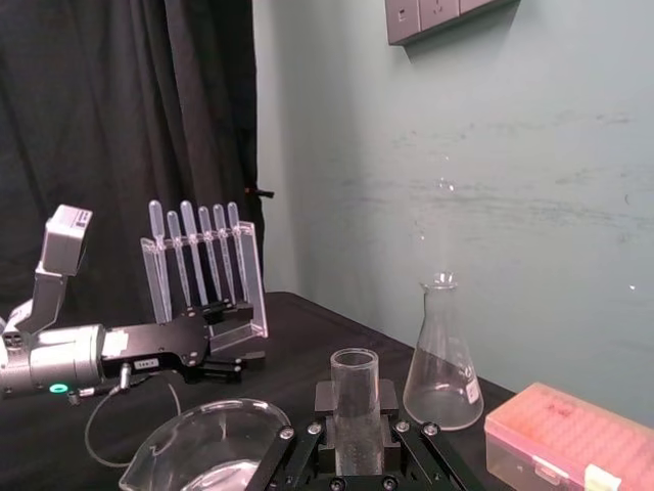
What is the distance between the camera and the tube at pixel <355, 400>? 14.4 cm
Could you estimate how far the spot at <44, 56> is from the camera? 97.9 cm
depth check: the spot at <359, 373> beyond the spot at <539, 398>? no
Compute the depth of the spot at <573, 282> in camera coordinates. 63.7 cm
Looking at this photo, what's the depth of the spot at <74, 43>? 100.8 cm
Does the spot at <124, 315> or the spot at <494, 342> sit farther from the camera? the spot at <124, 315>
Judging from the image, how far is the tube at pixel <355, 400> from the spot at <124, 315>? 117.1 cm
